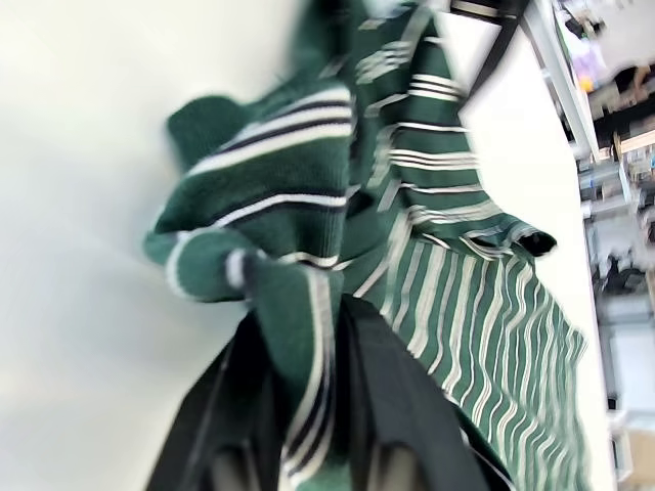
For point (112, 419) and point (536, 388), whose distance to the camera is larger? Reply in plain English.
I'd go with point (536, 388).
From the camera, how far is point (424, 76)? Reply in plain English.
Somewhere near 17.3 cm.
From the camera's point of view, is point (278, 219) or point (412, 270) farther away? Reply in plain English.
Point (412, 270), I'd say.
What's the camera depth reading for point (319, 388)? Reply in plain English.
About 6.5 cm.
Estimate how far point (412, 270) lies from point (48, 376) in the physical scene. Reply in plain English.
Roughly 16.2 cm in a straight line.
